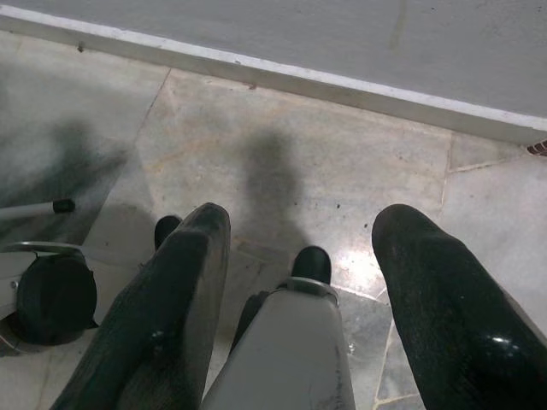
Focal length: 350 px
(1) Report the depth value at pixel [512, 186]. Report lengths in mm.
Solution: roughly 608 millimetres
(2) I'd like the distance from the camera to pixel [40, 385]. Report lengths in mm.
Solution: roughly 681 millimetres
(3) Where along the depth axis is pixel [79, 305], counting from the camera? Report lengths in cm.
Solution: roughly 34.0 centimetres
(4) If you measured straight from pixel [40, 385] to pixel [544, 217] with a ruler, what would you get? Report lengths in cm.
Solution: roughly 98.9 centimetres
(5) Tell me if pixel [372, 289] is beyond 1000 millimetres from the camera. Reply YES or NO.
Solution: NO
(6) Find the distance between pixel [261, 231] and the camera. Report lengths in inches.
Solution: roughly 26.1 inches
